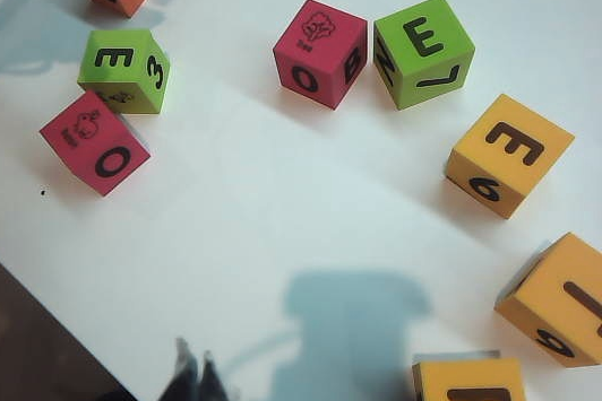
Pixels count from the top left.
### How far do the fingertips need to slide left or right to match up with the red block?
Left 10.7 cm.

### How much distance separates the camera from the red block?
Around 38.0 cm.

